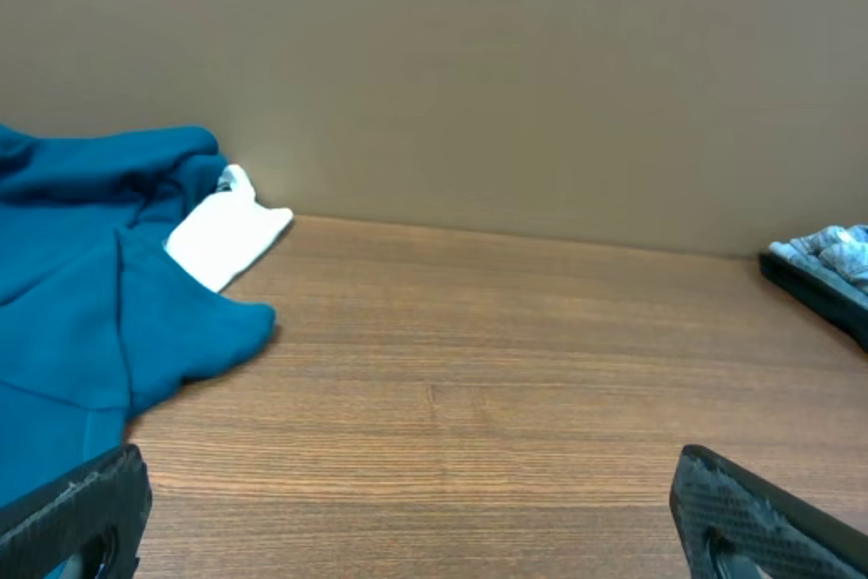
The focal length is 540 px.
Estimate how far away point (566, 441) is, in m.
0.360
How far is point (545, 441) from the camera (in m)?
0.357
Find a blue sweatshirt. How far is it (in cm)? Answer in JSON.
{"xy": [52, 327], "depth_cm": 32.3}
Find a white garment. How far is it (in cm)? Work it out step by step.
Pixel: (226, 234)
Endpoints: (197, 205), (257, 256)
Size in the image = √((257 − 197)² + (256 − 205)²) = 79 px
Actual size ≈ 7.4 cm
Distance = focal length × actual size / size in the image = 540 × 7.4 / 79 = 50.6 cm
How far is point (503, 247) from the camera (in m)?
0.613
